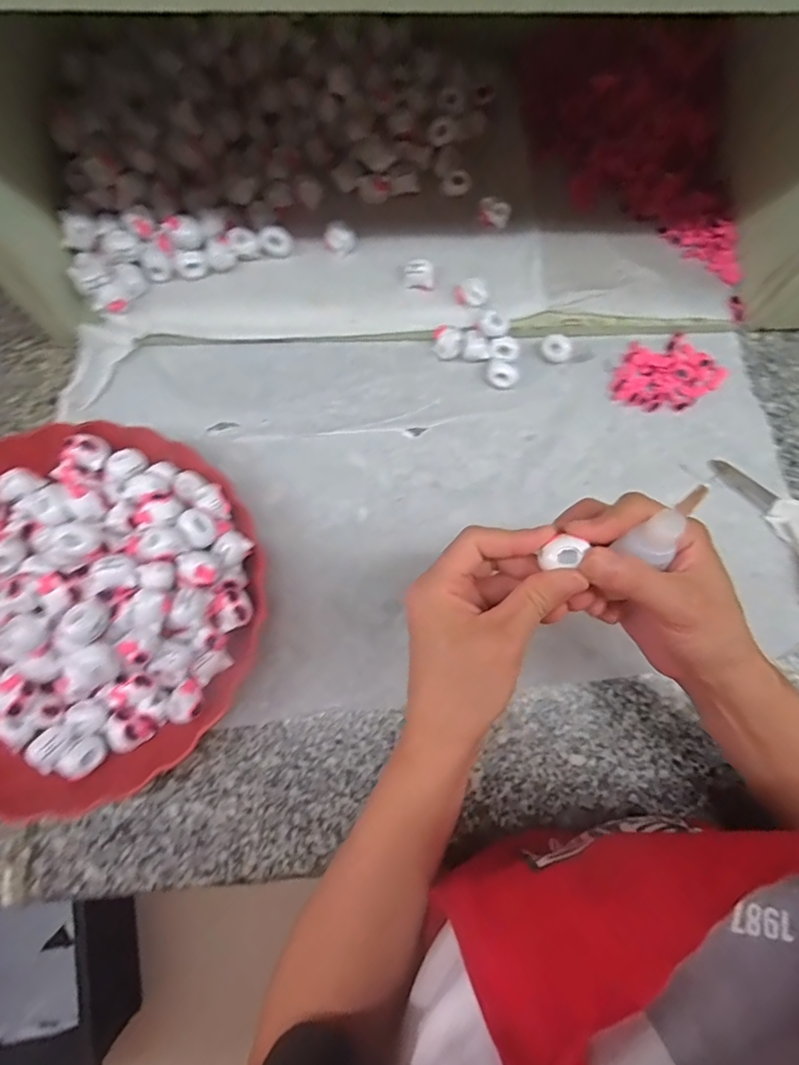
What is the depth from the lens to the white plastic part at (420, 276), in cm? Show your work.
Opposite edges: (418, 258), (419, 290)
Actual size parallel to the image plane ≈ 2.6 cm
Apparent size = √((419 − 418)² + (290 − 258)²) = 32 px
Focal length ≈ 520 px
Depth = focal length × actual size ÷ apparent size = 520 × 2.6 ÷ 32 = 42.2 cm
